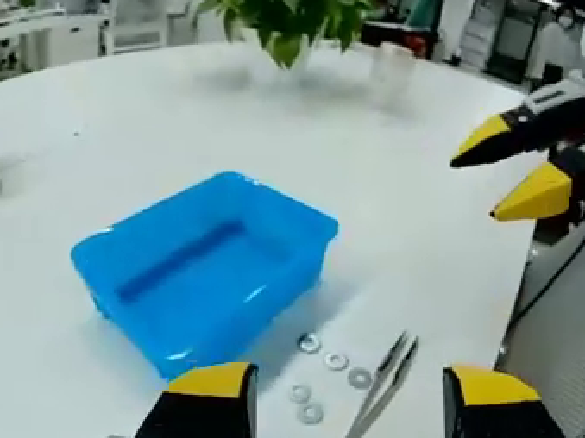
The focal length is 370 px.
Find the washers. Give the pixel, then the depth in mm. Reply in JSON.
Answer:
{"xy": [335, 357], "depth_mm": 238}

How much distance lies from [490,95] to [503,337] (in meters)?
1.172

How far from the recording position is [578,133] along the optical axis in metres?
0.194

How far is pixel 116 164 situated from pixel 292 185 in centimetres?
22.7

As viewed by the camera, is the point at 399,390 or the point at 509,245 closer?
the point at 399,390

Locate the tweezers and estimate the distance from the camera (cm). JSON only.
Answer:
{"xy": [375, 399], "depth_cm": 21.1}

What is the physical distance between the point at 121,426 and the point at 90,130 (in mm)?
461

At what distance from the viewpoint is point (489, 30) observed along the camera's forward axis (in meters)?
4.339

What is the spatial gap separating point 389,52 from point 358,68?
0.479m

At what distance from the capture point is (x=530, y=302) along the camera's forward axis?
0.291 m

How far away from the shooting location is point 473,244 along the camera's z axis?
0.361 metres

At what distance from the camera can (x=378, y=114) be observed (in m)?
0.700

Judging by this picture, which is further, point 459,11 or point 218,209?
point 459,11

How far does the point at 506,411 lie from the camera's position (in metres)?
0.067

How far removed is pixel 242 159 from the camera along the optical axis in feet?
1.534

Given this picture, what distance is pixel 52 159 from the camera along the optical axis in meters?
0.412

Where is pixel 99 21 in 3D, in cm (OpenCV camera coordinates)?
(-148.7, -137.0, 211.0)

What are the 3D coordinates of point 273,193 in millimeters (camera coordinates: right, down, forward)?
(-16, -21, 306)

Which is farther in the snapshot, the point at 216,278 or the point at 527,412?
the point at 216,278
